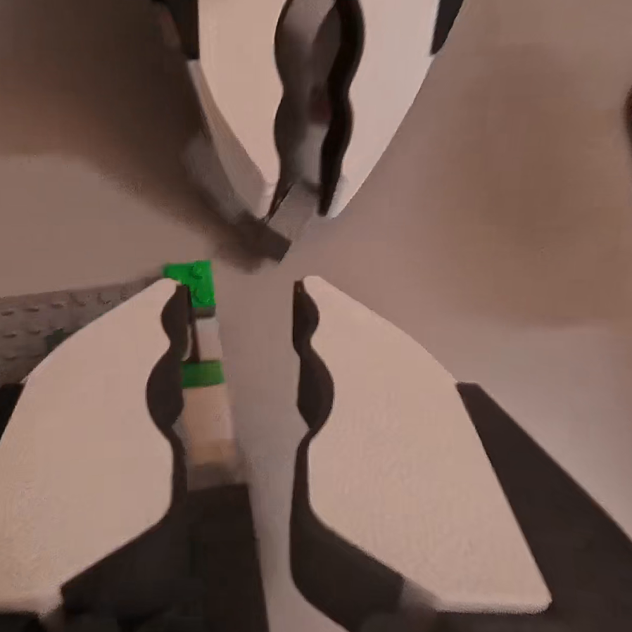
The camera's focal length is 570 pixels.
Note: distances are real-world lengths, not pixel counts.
Distance, the point at (303, 176) to the point at (150, 459)? Tell me briefly.
Just about 16.1cm.

If you stretched a string from the point at (574, 51) straight to the point at (362, 24), how long would it be? Tell me briefly.
~15.3cm

The point at (52, 568) from the point at (616, 171), distance? Tell me briefly.
It's about 25.8cm.

From this vantage point, how far off is the point at (574, 51)? Tell me briefly.
Somewhere near 27.0cm.

Depth reading at the point at (616, 171)? Tell me briefly.
The camera is 25.3cm from the point at (616, 171).

Are the camera and the point at (150, 459) more than 10cm apart? Answer yes or no.
no

